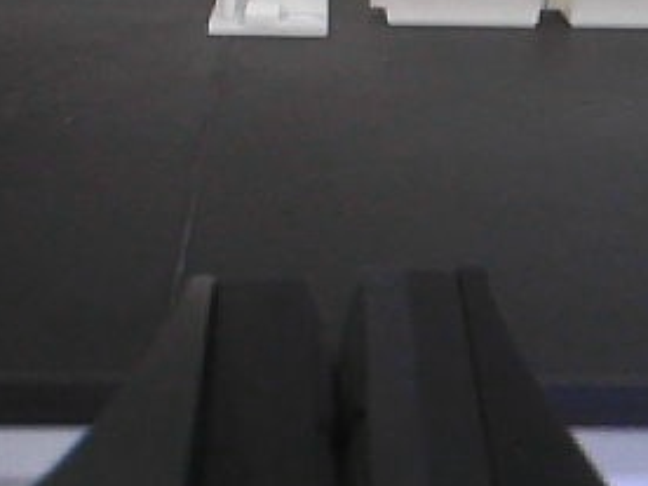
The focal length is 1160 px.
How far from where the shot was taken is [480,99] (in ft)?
2.635

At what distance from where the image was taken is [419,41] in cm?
93.2

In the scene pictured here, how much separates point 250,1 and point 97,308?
48.2 cm

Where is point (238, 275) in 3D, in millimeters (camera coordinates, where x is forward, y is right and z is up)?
(570, -41, -16)

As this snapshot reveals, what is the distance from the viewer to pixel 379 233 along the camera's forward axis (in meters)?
0.617

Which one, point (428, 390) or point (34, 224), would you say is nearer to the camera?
point (428, 390)

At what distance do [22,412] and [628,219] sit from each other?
1.088 ft

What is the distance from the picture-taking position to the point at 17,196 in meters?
0.648

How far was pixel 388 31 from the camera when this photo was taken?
952mm

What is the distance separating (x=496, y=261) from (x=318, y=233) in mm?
95

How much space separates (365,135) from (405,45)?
0.669ft

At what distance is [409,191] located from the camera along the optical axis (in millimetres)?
664

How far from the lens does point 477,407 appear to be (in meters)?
0.097

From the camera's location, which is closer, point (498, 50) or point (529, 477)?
point (529, 477)

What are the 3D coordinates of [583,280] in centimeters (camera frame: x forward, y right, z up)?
(57.5, 12.7, -1.8)

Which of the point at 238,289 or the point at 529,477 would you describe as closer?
the point at 529,477

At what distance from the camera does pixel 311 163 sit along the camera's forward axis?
0.697 m

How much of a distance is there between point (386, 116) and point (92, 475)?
0.692 m

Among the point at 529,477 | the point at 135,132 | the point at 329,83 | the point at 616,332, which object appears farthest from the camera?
the point at 329,83

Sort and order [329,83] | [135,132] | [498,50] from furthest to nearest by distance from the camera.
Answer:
[498,50] → [329,83] → [135,132]

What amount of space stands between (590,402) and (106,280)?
23.1 cm

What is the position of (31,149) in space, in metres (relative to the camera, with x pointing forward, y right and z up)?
(0.708, -0.178, 0.057)

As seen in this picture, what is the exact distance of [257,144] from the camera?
2.372ft
